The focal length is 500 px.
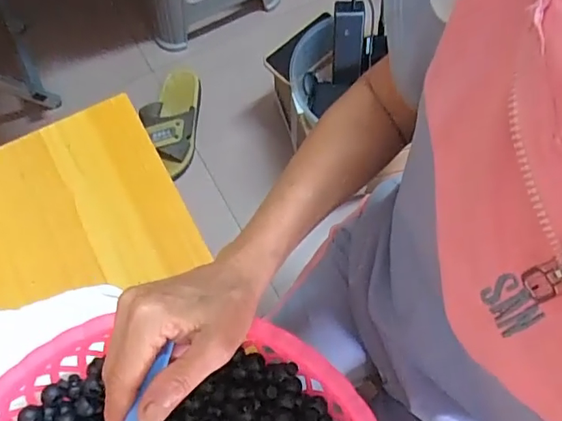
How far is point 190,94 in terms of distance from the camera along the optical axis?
1.081 meters

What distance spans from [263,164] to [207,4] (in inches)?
14.41

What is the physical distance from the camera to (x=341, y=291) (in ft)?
1.801

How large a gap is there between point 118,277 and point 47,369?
5.44 inches

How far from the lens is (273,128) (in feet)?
3.603

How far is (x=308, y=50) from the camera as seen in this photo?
34.17 inches

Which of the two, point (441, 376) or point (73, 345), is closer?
point (73, 345)

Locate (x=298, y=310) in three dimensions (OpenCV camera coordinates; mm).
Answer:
(19, 109, 537)

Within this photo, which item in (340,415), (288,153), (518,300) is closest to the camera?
(518,300)

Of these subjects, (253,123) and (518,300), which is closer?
(518,300)

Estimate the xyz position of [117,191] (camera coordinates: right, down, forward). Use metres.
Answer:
(-0.162, -0.019, 0.493)

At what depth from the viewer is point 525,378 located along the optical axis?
0.259 m

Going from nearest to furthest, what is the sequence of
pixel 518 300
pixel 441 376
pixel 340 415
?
pixel 518 300, pixel 340 415, pixel 441 376

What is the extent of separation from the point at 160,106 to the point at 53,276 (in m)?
0.628

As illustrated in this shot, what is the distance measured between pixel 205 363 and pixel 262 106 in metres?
0.889

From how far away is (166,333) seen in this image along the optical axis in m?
0.277

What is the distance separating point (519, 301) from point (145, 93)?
3.462ft

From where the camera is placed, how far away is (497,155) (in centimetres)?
26.2

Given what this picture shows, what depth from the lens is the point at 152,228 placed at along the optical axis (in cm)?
48.4

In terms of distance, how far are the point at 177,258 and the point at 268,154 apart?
2.073 feet

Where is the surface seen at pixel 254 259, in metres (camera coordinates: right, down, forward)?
(-0.017, 0.032, 0.326)

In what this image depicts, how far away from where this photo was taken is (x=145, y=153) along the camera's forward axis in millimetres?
507

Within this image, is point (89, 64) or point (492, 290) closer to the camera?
point (492, 290)
